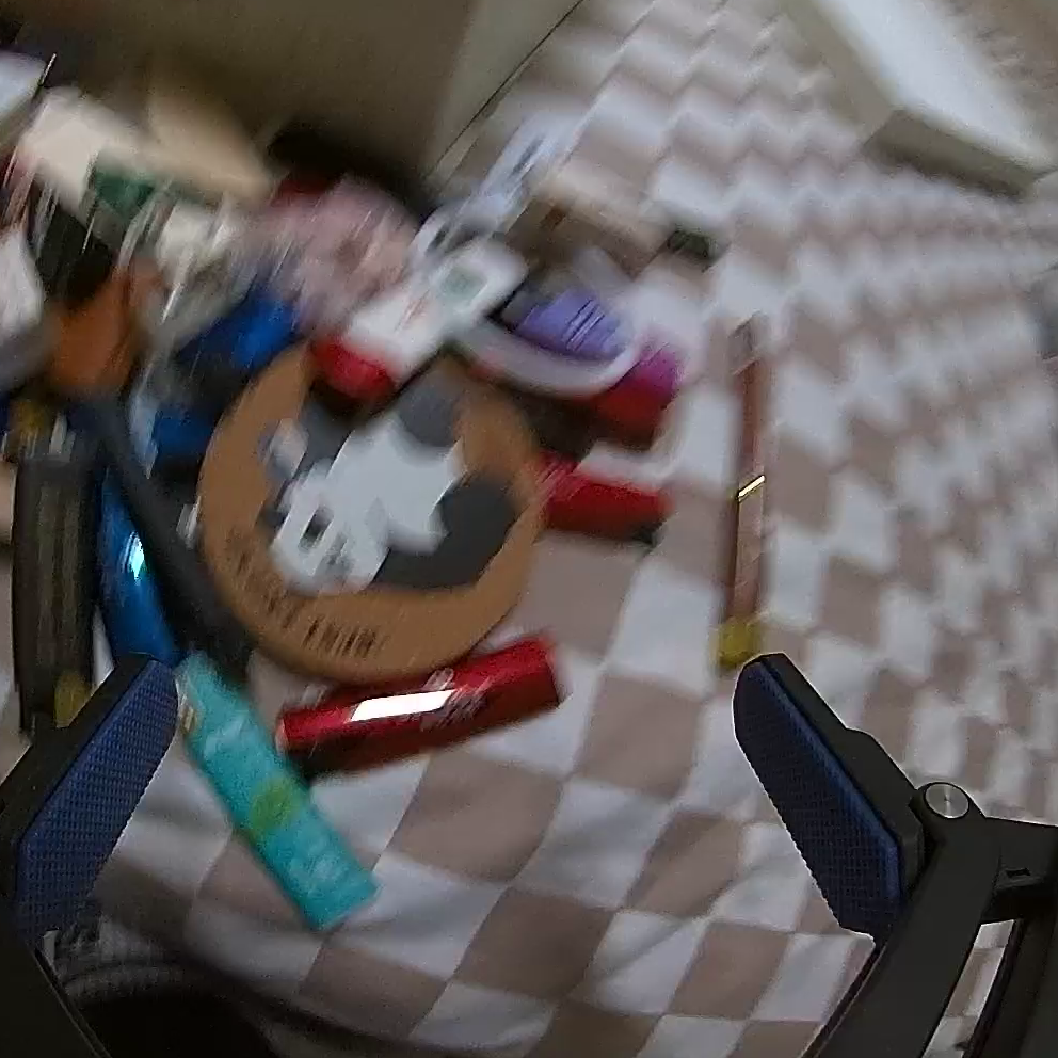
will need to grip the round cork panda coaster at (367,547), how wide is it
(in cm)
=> For the round cork panda coaster at (367,547), the width is 9 cm.
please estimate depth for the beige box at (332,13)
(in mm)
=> From the viewpoint of this photo, the beige box at (332,13) is 172 mm away.
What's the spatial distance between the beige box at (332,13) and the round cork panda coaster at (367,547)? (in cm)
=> The beige box at (332,13) and the round cork panda coaster at (367,547) sit about 17 cm from each other.
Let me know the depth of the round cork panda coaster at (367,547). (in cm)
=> Relative to the camera, the round cork panda coaster at (367,547) sits at a depth of 17 cm.
